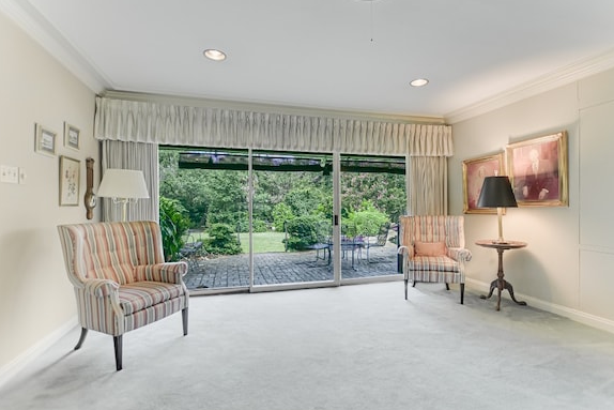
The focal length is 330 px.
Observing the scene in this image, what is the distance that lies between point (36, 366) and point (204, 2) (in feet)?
8.94

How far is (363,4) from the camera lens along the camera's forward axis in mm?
2139

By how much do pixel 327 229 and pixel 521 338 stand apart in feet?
8.47

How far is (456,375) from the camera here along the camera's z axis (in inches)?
84.5

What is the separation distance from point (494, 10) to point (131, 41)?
108 inches

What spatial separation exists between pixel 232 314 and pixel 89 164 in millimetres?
2147

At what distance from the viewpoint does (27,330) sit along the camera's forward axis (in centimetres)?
245

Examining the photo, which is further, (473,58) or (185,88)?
(185,88)

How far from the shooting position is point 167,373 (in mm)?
2258

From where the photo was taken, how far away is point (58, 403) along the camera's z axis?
1943 millimetres

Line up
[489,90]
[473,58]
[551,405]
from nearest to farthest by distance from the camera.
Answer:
[551,405]
[473,58]
[489,90]

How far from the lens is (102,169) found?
378 centimetres

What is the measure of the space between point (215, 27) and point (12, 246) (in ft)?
6.81

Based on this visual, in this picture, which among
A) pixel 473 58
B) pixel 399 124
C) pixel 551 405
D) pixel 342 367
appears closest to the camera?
pixel 551 405

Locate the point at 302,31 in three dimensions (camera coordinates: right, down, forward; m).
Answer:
(-0.03, -1.32, 2.48)

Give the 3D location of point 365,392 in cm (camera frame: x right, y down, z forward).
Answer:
(35, 112, 198)

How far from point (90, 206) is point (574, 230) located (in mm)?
4863

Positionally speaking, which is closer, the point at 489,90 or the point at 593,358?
the point at 593,358

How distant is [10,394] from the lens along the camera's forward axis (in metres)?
2.03

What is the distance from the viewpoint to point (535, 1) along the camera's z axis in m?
2.05

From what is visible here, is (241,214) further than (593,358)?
Yes

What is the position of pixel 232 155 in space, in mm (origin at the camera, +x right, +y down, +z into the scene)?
(-961, -641, 4300)

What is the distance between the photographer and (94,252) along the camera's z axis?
8.99 ft
